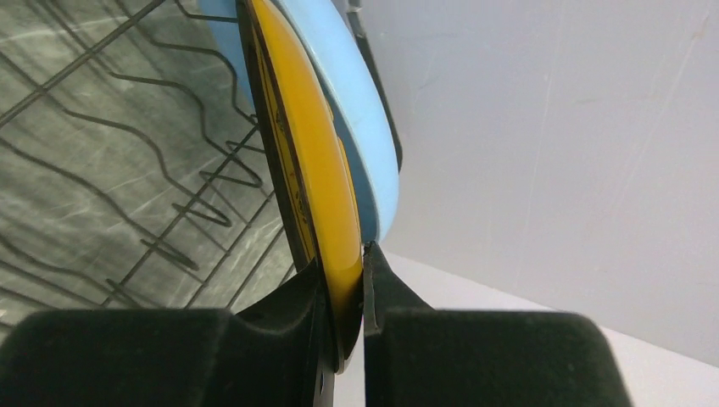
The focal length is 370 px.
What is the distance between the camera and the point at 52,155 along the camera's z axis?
20.8 cm

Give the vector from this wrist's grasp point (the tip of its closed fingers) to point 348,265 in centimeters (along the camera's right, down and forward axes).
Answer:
(0.1, 0.0, -4.3)

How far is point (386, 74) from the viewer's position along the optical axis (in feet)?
1.002

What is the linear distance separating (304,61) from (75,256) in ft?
0.734

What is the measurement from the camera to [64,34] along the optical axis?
0.199 m

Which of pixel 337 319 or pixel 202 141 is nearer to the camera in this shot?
pixel 337 319

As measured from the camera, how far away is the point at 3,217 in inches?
7.74

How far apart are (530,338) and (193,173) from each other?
297mm

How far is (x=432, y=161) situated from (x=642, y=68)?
176 mm

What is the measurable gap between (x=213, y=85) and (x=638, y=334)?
0.477 meters

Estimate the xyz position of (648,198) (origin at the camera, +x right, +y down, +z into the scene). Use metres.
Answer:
(0.210, -0.002, 0.272)

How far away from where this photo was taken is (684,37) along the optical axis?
0.195 meters

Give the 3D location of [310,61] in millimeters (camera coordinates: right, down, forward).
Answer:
(-16, -40, 104)

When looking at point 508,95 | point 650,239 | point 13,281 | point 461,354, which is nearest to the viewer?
point 461,354

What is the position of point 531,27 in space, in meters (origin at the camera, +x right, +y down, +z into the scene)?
(0.102, -0.108, 0.227)

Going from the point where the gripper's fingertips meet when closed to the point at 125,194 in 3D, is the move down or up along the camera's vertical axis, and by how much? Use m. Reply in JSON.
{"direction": "up", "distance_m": 0.024}

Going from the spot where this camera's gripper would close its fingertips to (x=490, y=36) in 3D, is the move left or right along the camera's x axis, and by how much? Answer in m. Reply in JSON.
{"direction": "right", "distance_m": 0.088}

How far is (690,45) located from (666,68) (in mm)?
15

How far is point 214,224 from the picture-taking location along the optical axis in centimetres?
31.7

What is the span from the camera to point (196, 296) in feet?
1.042

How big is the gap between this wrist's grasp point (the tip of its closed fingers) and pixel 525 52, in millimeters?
184

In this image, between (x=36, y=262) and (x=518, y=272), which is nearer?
(x=36, y=262)

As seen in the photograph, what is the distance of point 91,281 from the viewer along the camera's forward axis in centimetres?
24.3

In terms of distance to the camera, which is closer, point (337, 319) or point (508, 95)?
point (337, 319)

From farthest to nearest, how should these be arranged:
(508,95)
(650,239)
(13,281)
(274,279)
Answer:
1. (274,279)
2. (650,239)
3. (508,95)
4. (13,281)

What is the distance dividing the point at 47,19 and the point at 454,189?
0.322m

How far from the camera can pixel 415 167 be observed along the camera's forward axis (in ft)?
1.227
